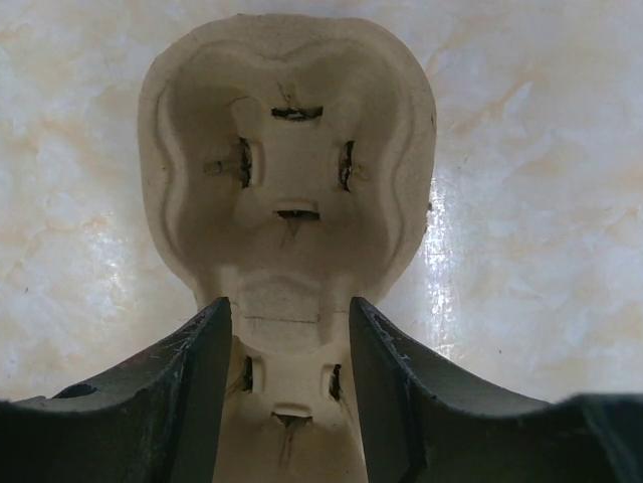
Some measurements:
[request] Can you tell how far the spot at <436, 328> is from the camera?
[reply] 25.4 cm
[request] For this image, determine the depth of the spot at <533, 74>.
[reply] 21.9 cm
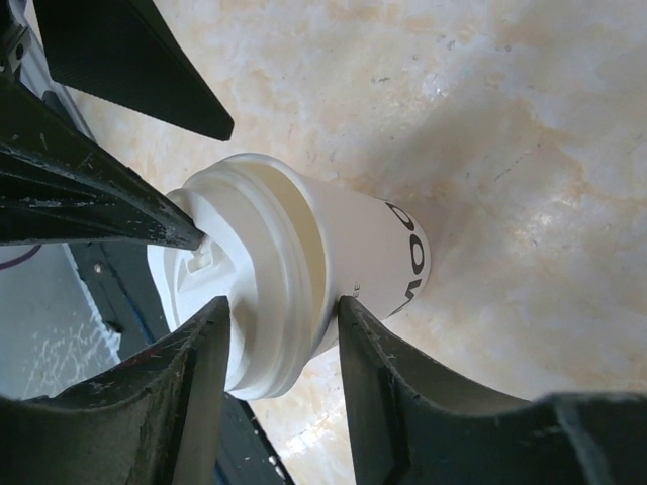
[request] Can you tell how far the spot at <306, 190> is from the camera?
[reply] 14.7 cm
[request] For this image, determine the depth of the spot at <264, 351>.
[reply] 13.5 cm
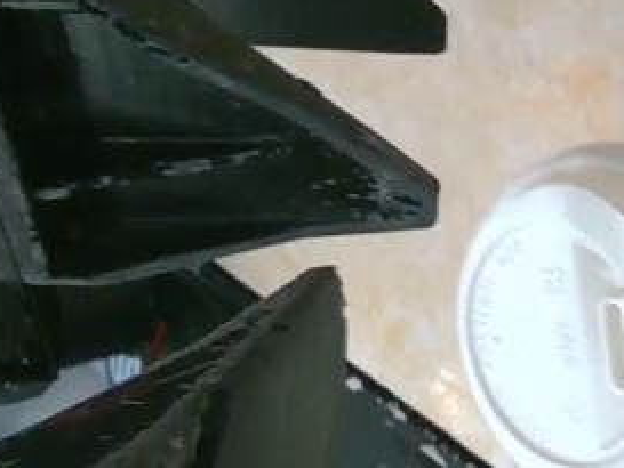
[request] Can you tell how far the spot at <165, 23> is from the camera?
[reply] 18.5 cm
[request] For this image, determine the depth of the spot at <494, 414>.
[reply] 25.2 cm
